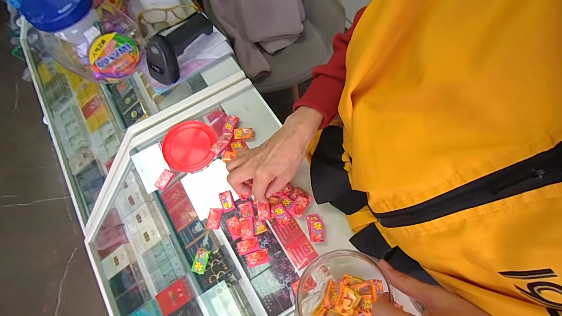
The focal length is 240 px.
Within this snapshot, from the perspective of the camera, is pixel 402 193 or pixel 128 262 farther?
pixel 128 262

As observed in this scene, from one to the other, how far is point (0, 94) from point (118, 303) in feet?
5.795

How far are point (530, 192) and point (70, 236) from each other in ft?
5.480

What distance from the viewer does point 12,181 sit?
1.245 m

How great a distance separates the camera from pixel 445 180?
0.173 metres

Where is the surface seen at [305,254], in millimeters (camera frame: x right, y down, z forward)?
(52, 205, 501)

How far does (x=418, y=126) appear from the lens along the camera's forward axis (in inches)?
7.01

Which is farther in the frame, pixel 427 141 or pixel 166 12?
pixel 166 12

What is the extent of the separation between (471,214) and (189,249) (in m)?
0.580

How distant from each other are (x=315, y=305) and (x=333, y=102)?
290 millimetres

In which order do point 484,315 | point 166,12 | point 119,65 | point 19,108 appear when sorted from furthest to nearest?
1. point 19,108
2. point 166,12
3. point 119,65
4. point 484,315

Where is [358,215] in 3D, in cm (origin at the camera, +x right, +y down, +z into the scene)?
(11.7, 8.8, 36.1)

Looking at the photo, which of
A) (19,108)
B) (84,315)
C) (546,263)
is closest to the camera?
(546,263)

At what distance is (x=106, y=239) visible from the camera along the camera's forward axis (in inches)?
58.37

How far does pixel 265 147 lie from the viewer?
346 millimetres

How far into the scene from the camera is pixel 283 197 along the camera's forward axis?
0.413 metres

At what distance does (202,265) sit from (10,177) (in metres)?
1.568

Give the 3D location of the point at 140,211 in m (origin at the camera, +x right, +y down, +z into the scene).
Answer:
(-0.373, 0.143, 0.631)

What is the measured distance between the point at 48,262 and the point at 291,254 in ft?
4.452

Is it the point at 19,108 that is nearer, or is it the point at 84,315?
the point at 84,315

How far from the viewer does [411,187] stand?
0.624 ft

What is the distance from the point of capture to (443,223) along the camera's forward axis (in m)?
0.184

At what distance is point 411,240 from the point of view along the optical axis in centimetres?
21.6
